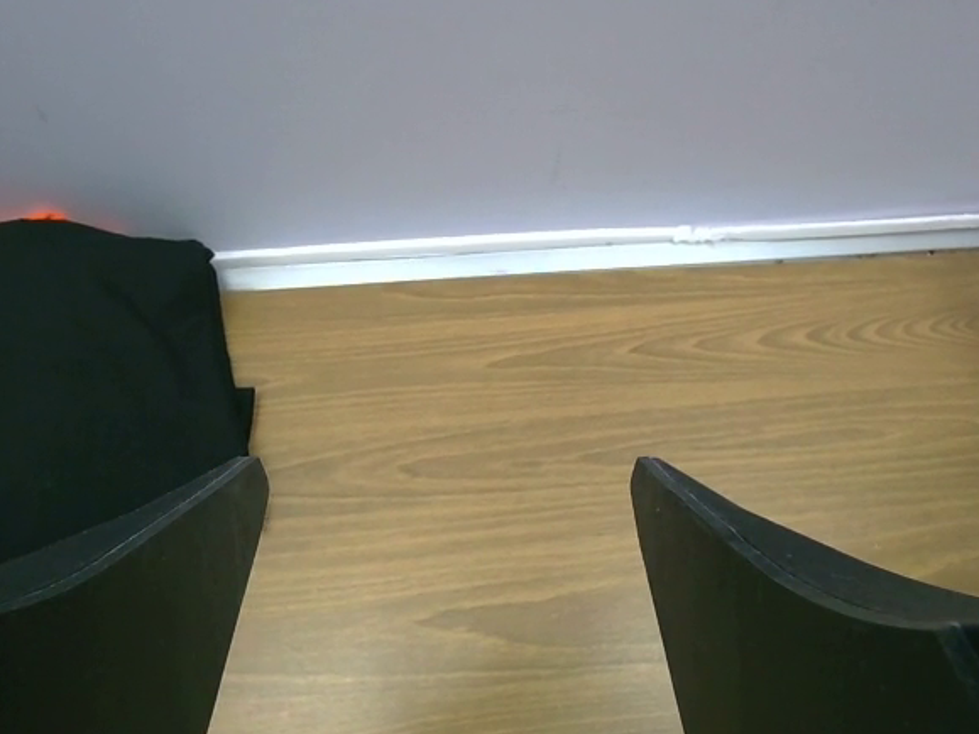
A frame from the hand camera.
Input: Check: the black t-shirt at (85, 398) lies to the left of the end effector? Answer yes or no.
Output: yes
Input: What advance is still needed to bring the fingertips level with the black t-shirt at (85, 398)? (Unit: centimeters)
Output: 15.9 centimeters
